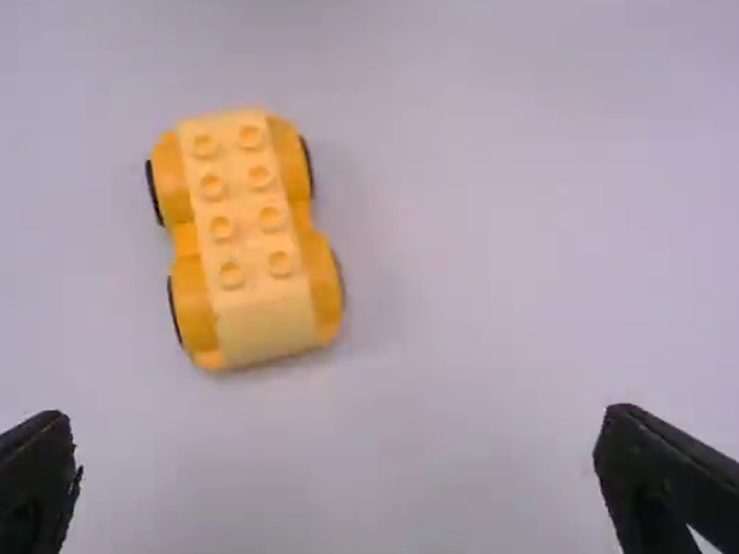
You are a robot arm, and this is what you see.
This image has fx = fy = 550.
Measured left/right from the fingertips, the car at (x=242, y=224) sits 3.2 cm left.
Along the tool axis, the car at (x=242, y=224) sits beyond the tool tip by 9.5 cm.
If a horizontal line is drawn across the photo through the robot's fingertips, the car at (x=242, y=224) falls above it.
